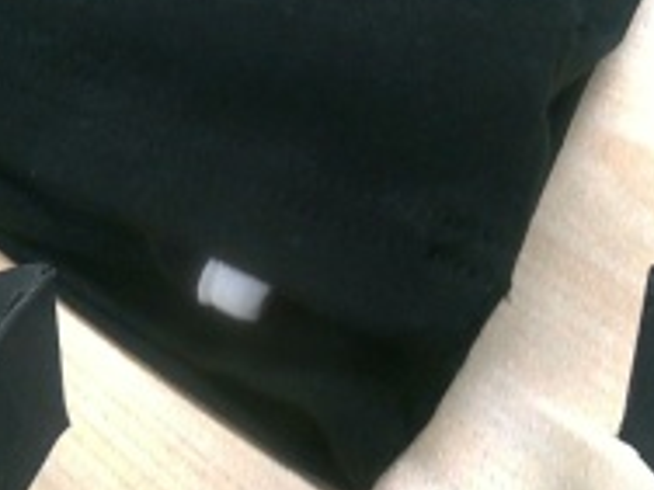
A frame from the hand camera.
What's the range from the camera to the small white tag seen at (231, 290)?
Approx. 122 mm.
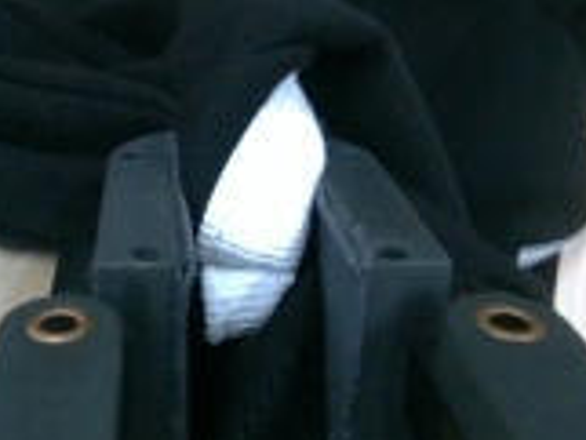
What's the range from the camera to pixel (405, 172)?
Approx. 125 mm.
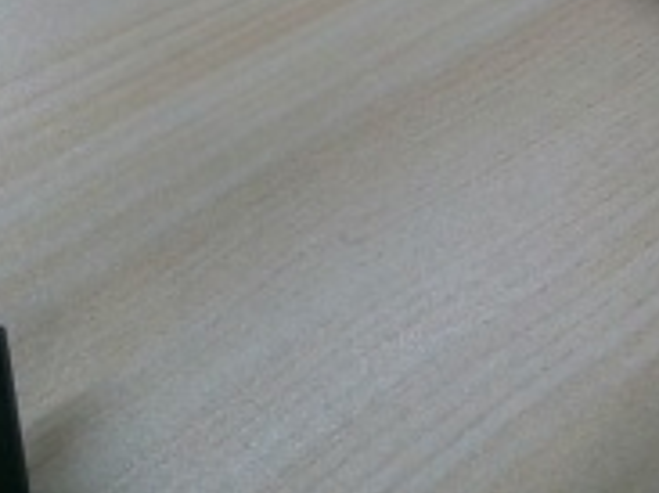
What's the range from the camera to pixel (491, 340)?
Approx. 109 mm.
